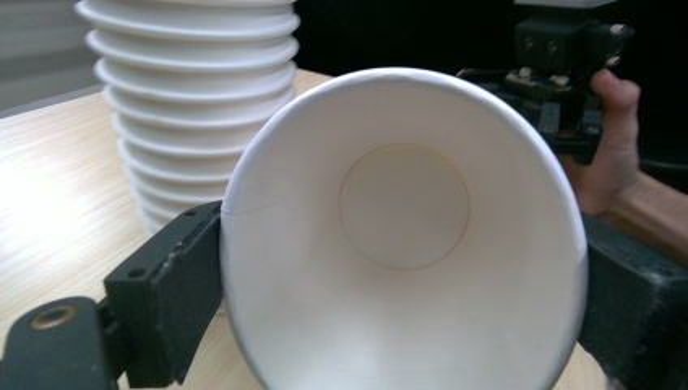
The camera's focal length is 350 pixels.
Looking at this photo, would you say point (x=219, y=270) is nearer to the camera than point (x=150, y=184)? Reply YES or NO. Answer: YES.
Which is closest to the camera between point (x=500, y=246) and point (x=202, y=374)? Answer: The closer one is point (x=500, y=246).
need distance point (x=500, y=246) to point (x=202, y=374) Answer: approx 17.2 cm
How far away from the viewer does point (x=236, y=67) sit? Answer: Around 13.9 cm.
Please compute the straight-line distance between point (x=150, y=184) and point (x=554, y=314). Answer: 16.7 cm or so.
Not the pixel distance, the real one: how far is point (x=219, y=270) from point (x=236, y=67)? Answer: Estimated: 8.8 cm.
